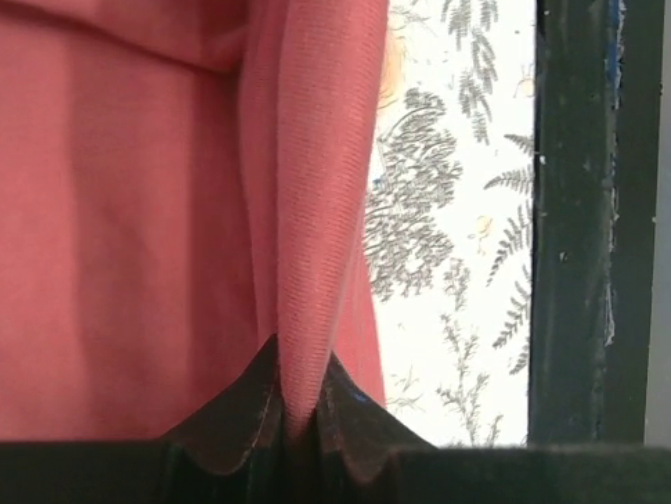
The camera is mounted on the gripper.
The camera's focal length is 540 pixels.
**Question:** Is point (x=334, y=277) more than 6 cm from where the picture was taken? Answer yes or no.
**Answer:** Yes

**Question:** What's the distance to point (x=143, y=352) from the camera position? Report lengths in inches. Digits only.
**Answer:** 5.9

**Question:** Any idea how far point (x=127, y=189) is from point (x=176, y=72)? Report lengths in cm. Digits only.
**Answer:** 3.6

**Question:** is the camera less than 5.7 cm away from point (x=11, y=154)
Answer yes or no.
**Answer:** No

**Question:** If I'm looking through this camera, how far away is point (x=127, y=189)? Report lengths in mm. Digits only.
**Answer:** 146

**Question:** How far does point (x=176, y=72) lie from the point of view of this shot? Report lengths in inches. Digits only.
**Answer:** 6.0

